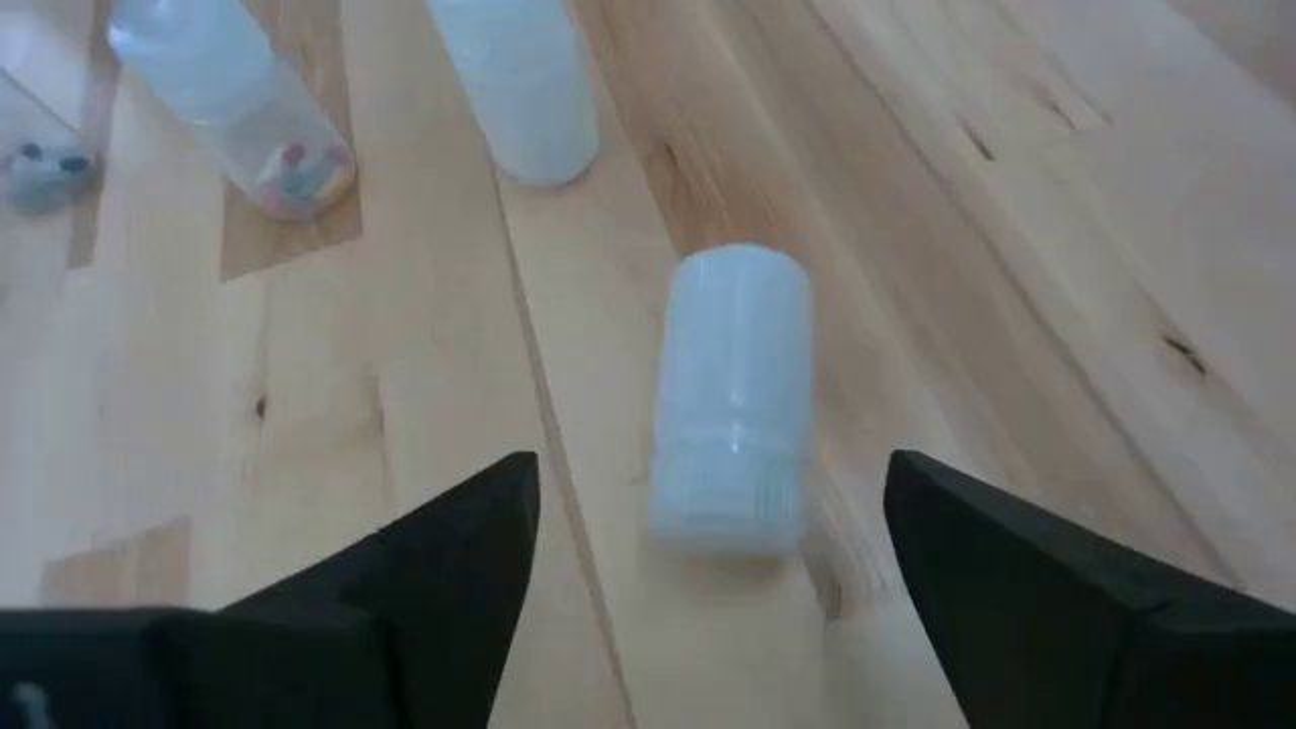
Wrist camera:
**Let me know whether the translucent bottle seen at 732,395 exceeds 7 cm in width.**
No

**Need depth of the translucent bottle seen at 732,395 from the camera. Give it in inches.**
Roughly 5.2 in

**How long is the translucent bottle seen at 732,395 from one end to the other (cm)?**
Roughly 6.6 cm

